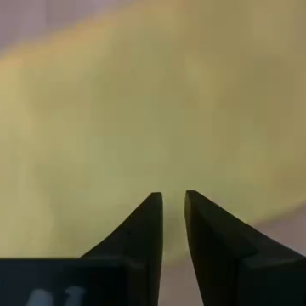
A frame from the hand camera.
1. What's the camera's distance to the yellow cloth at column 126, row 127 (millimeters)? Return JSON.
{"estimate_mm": 147}
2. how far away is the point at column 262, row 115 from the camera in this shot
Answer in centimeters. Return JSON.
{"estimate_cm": 14.1}
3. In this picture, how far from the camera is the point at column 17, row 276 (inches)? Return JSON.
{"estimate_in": 1.4}
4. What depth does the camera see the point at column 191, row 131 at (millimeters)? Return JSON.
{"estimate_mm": 141}
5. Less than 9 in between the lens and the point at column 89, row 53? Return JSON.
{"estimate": true}
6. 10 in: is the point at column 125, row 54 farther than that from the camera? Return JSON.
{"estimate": false}
